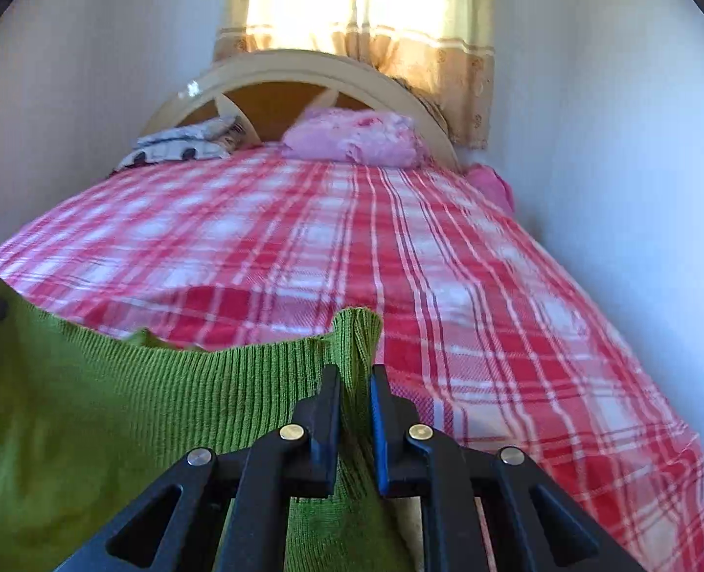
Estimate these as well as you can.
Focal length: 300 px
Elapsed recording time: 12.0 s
**Question:** distance the pink pillow near <353, 137> and the patterned pillow near <182, 147>
In centimetres, please.
**Answer:** 78.1 cm

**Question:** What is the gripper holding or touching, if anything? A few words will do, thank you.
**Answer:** Green ribbed fabric

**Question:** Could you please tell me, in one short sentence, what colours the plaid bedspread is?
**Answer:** The plaid bedspread is red and white.

**Question:** Is the curved headboard near <299, 72> less than 240 cm from the camera? Answer yes or no.
**Answer:** yes

**Question:** Point <543, 291> to the curved headboard near <299, 72>, how far? In centimetres, please.
**Answer:** 145.6 cm

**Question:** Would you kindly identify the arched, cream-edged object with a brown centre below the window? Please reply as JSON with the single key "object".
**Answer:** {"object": "headboard"}

**Question:** Estimate the camera's range to the pink pillow near <353, 137>. In centimetres, please.
**Answer:** 103.3 cm

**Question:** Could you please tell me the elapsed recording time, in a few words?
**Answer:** 12.0 s

